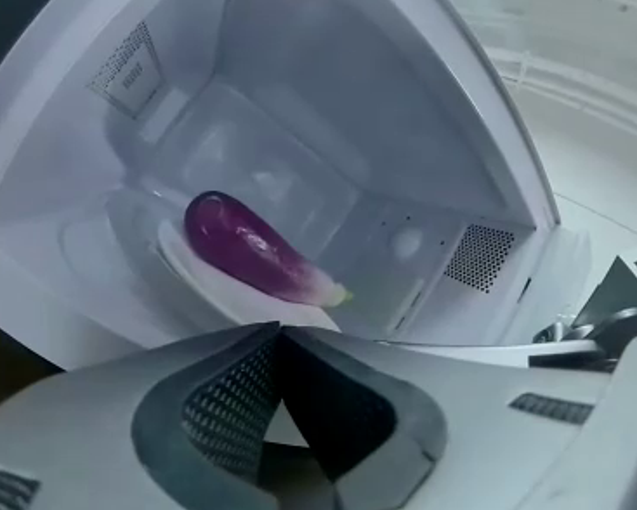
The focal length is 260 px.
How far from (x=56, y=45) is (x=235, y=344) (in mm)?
118

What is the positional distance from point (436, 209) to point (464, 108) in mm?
159

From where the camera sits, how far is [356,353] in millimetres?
90

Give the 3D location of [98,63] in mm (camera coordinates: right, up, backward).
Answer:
(-77, 64, -56)

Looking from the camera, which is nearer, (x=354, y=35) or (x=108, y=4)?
(x=108, y=4)

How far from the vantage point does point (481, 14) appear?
1.50 metres

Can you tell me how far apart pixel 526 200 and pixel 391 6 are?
0.16 metres

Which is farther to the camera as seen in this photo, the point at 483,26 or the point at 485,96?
the point at 483,26

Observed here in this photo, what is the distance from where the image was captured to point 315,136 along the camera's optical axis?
0.31 m

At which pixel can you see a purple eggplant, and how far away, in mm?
[245,240], 171 mm

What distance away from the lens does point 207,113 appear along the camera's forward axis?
0.916ft

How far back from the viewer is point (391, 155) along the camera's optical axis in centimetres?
24.4

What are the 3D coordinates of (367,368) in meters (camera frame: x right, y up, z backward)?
(0.015, -0.034, -0.080)

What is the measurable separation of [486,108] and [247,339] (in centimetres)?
16.8

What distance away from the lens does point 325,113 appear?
0.808 ft

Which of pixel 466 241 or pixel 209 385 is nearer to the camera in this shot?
pixel 209 385

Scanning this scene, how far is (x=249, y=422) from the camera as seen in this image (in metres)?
0.10

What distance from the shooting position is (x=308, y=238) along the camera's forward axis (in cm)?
39.9

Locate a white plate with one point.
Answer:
(223, 287)
